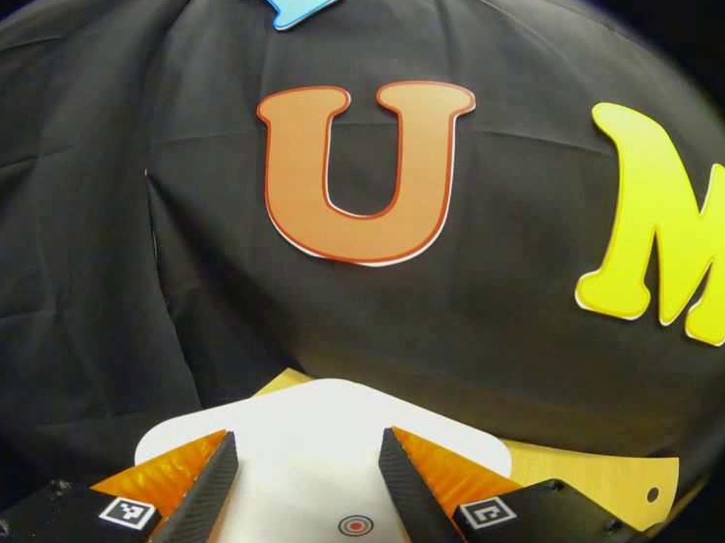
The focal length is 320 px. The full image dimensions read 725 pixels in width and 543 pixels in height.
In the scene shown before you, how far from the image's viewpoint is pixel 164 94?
43.1 centimetres

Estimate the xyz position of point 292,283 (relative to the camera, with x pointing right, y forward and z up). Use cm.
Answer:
(-10.0, 44.5, -1.9)

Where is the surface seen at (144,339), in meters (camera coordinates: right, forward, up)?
(-0.466, 0.542, -0.155)

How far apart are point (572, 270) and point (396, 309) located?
0.745ft

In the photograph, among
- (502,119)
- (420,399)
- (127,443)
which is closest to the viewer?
(502,119)

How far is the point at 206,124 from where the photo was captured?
42.4 cm

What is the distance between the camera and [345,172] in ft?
1.226

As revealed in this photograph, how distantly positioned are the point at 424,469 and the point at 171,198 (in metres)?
0.580

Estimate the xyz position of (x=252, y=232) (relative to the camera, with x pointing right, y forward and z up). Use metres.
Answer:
(-0.160, 0.443, 0.068)

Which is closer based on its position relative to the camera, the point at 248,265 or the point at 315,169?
the point at 315,169

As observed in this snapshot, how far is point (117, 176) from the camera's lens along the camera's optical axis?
1.449 ft

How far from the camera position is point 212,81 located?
1.327ft

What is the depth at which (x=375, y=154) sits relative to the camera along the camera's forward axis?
0.356m

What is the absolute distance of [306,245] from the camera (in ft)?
1.358

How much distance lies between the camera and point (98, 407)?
474 millimetres

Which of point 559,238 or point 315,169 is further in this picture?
point 315,169

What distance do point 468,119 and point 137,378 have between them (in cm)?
82.3

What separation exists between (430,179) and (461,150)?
56 millimetres

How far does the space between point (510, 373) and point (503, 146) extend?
1.031 feet

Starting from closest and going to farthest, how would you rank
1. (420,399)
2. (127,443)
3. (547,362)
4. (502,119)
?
(502,119), (547,362), (420,399), (127,443)

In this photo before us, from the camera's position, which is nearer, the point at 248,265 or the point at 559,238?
the point at 559,238

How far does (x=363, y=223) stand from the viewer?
0.379 meters

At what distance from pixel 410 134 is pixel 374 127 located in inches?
1.81
